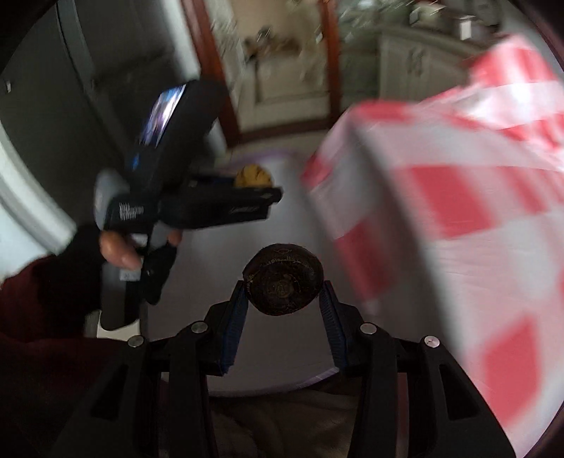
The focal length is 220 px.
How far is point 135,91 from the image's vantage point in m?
0.932

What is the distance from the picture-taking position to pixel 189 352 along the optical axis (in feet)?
0.201

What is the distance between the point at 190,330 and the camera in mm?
74

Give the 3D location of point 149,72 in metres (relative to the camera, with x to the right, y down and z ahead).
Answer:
(-0.824, -0.999, 0.858)

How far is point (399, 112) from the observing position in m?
0.170

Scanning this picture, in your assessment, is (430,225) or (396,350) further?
(430,225)

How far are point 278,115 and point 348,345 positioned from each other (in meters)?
1.870

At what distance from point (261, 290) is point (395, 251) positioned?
84 mm

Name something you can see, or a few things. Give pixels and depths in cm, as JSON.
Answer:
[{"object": "dark brown fruit", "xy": [282, 284], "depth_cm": 11.1}]

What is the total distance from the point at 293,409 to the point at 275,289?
0.458 ft

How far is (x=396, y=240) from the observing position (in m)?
0.121

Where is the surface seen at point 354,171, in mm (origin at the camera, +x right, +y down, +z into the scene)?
(56, -50, 160)

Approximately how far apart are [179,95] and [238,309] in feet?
0.437

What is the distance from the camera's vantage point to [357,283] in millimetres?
158

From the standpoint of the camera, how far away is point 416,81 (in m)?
0.698

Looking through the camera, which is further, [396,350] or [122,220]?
[122,220]

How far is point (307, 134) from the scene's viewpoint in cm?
146.4

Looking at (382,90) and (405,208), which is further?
(382,90)
